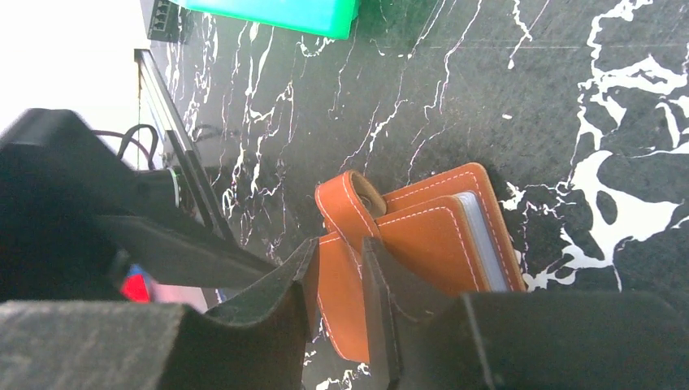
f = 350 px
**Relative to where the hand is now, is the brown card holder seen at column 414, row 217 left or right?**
Right, no doubt.

